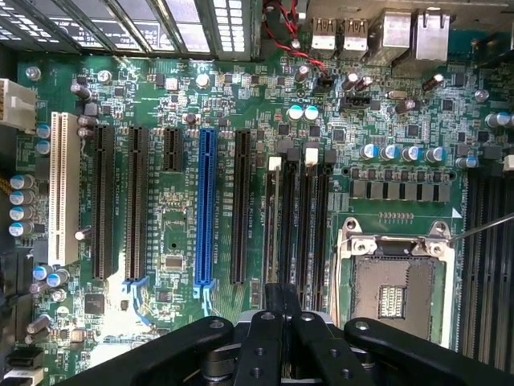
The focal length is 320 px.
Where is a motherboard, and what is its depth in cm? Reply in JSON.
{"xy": [191, 182], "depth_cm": 19.2}
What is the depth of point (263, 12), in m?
0.164
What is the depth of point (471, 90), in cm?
19.3
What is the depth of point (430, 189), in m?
0.189
